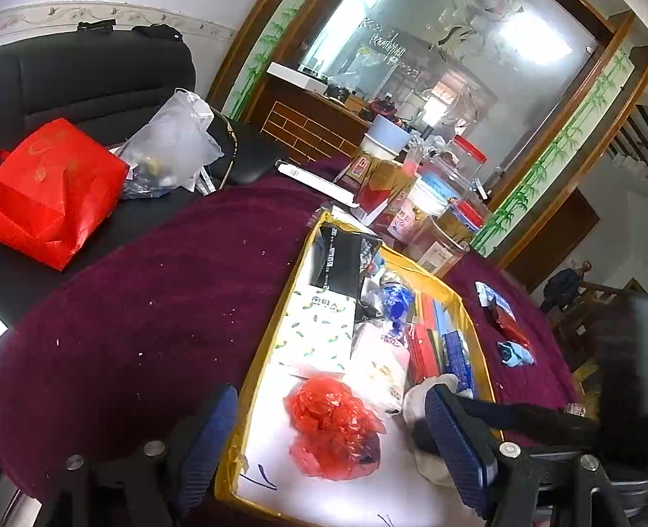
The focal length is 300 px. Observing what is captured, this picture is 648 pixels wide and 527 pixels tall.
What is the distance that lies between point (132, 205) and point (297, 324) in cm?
73.9

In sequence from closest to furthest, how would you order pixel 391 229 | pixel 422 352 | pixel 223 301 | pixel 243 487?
pixel 243 487 < pixel 223 301 < pixel 422 352 < pixel 391 229

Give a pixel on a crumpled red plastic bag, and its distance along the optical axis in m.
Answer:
(334, 429), 0.163 m

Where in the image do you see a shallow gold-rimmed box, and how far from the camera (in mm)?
(262, 360), 173 mm

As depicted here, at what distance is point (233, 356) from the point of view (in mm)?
199

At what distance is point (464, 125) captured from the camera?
124.0 centimetres

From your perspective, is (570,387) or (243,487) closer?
(243,487)

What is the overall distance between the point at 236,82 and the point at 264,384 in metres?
1.674

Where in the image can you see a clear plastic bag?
(174, 138)

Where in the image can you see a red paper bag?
[48, 192]

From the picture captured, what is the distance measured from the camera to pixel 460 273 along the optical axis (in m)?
0.601

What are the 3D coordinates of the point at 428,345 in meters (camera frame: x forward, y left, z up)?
(0.278, -0.103, -0.079)

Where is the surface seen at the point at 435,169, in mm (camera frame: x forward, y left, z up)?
(556, -218, 191)

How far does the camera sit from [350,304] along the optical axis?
9.58 inches

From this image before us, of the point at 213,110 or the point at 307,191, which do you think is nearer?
the point at 307,191

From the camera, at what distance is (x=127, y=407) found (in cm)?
13.1

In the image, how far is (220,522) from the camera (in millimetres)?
109

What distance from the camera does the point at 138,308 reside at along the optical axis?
18.1 cm

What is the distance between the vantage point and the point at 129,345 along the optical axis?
159mm

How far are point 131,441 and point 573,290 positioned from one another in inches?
142.77

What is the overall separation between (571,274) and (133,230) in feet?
11.999
